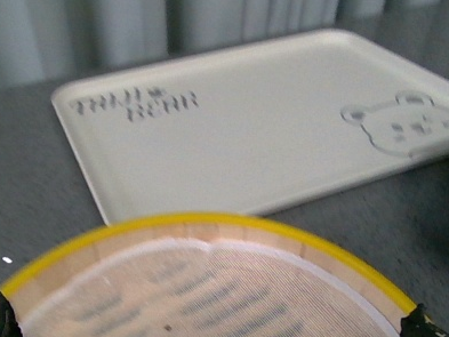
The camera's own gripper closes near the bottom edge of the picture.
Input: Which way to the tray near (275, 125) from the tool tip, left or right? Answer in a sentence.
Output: In this image, the tray near (275, 125) sits on the gripper's right.
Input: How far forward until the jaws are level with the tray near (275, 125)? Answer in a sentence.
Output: Along the tool axis, the tray near (275, 125) sits beyond the tool tip by 35.8 cm.
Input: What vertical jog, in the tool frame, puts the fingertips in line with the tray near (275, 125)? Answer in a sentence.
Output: The up/down offset of the tray near (275, 125) from the tool axis, in the gripper's own frame, is 5.9 cm down.
